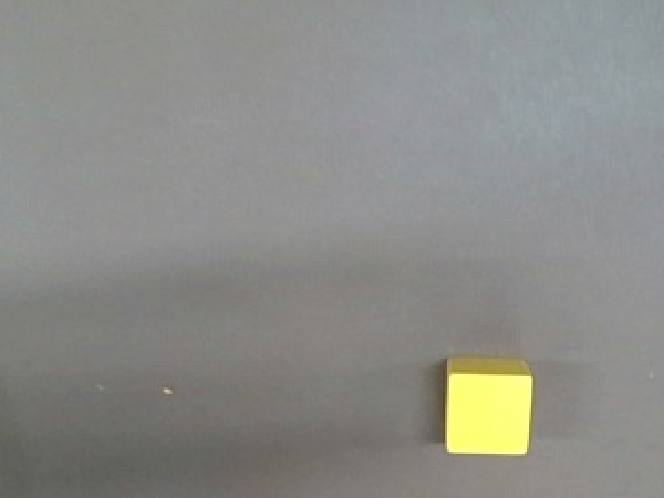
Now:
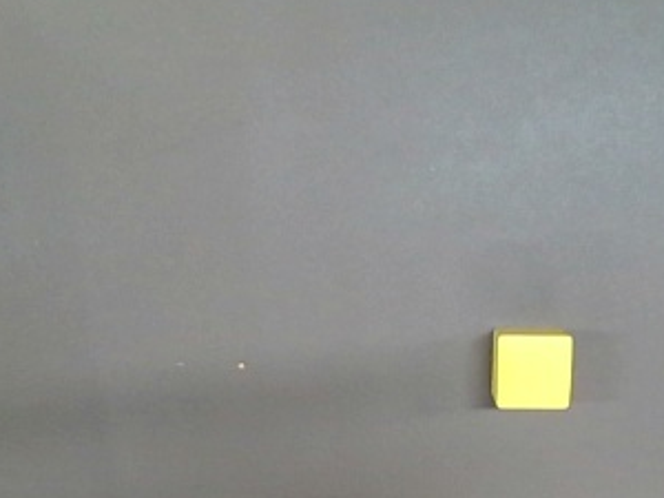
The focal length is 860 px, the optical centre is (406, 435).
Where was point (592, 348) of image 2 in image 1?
[556, 381]
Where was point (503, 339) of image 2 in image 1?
[456, 377]
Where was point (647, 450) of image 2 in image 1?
[614, 490]
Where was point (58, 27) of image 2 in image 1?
out of view
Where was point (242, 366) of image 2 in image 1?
[168, 390]
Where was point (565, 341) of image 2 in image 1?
[524, 381]
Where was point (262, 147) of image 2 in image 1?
[186, 146]
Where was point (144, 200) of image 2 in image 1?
[54, 204]
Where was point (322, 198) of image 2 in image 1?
[255, 206]
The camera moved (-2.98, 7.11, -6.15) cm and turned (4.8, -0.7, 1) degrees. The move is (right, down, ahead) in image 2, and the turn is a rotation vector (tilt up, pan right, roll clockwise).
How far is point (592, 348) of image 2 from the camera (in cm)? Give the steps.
Same point in image 1: (556, 381)
Lens distortion: small
Corrected for the turn = (556, 381) rotated by (-4.8, 0.7, -1) degrees = (566, 450)
Disparity in y = 450 - 348 = 102 px
Pixels from centre = 450 - 435 = 15 px
Depth = (focal length * move down - pixels from centre * move ahead) / disparity = (860 * 7.11 - 15 * (-6.15)) / 102 = (6114.6 - (-92.25)) / 102 = 6206.85 / 102 = 60.9 cm
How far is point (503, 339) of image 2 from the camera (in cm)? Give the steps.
Same point in image 1: (456, 377)
Lens distortion: small
Corrected for the turn = (456, 377) rotated by (-4.8, 0.7, -1) degrees = (466, 448)
Disparity in y = 448 - 339 = 109 px
Pixels from centre = 448 - 435 = 13 px
Depth = (focal length * move down - pixels from centre * move ahead) / disparity = (860 * 7.11 - 13 * (-6.15)) / 109 = (6114.6 - (-79.95)) / 109 = 6194.55 / 109 = 56.8 cm
